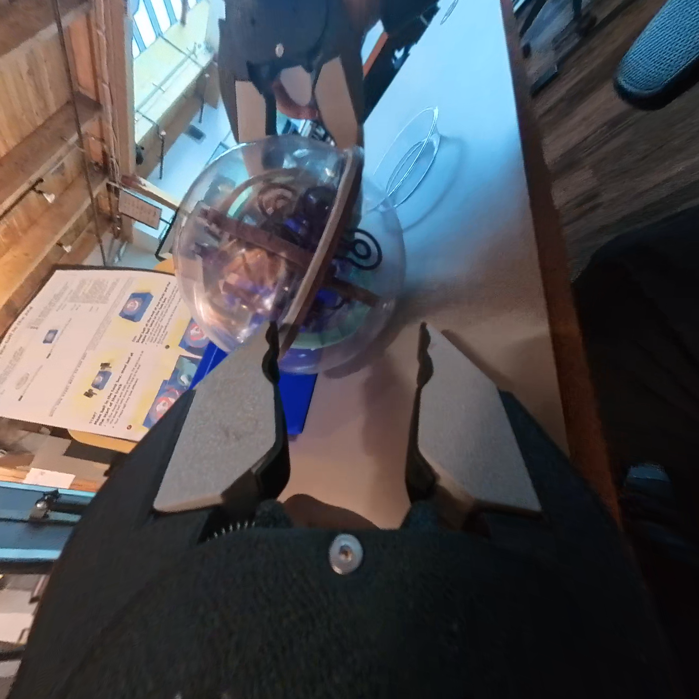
camera depth of the spot at pixel x=469, y=542 (millimetres): 51
farther item, the spot at pixel x=236, y=600 vs the spot at pixel x=285, y=275: spot at pixel x=285, y=275
depth excess of the spot at pixel x=655, y=440 over the spot at pixel x=205, y=439 (millimetres): 140
depth of the spot at pixel x=399, y=45 (millimetres): 1430
depth of the spot at pixel x=282, y=15 (millimetres): 193
